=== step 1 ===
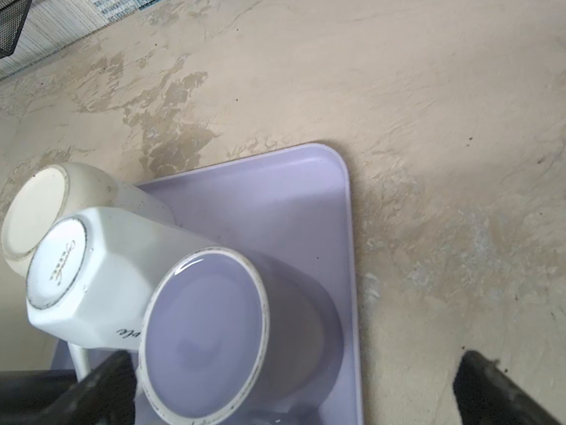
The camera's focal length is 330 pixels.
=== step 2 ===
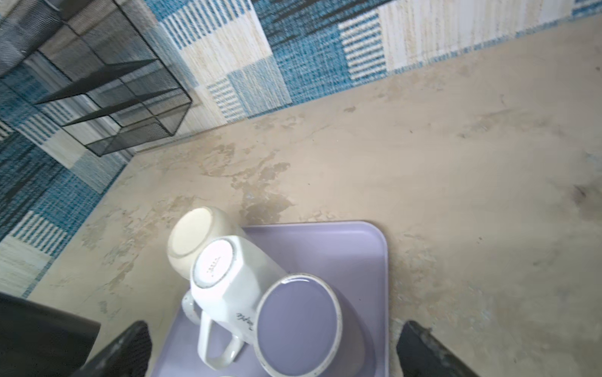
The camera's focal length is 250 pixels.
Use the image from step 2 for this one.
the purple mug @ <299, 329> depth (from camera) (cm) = 19.1
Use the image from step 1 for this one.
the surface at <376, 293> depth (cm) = 21.5
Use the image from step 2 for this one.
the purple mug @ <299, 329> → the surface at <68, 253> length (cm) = 70.5
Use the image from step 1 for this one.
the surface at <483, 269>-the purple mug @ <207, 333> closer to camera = purple mug @ <207, 333>
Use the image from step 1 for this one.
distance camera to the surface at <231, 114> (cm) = 33.3
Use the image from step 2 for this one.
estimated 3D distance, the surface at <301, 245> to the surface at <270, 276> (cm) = 10.4
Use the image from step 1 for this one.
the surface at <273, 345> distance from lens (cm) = 14.6
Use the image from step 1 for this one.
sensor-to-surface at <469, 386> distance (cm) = 9.1
